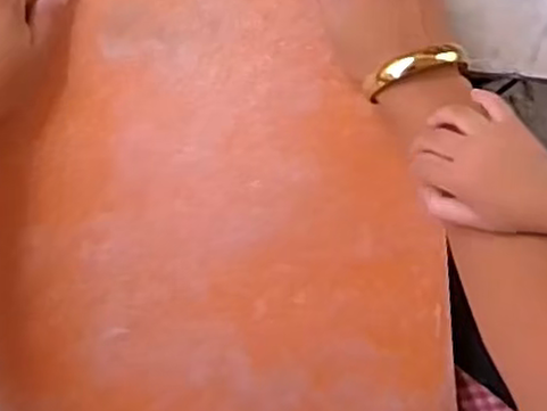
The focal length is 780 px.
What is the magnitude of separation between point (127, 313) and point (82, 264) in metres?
0.04

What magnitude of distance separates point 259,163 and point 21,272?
164mm

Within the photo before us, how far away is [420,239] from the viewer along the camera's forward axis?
0.51 metres

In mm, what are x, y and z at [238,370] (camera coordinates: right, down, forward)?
(-23, 102, 490)

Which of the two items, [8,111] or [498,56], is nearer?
[8,111]

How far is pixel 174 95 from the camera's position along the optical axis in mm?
505

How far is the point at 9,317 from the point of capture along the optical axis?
468 mm

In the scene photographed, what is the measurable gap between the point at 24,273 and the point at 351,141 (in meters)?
0.22

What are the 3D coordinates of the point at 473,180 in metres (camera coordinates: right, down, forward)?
(0.101, -0.013, 0.408)

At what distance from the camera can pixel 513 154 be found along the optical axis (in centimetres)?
40.8

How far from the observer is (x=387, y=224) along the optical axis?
0.51 metres

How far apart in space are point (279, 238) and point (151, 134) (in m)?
0.10

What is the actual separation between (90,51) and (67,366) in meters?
0.20

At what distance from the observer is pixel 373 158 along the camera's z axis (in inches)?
20.00

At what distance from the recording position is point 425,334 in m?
0.51

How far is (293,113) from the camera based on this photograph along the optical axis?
51.0 centimetres

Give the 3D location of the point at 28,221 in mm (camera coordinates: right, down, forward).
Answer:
(-152, 10, 478)

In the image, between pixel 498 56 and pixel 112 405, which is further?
pixel 498 56

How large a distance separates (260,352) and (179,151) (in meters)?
0.14

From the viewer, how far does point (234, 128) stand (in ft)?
1.66
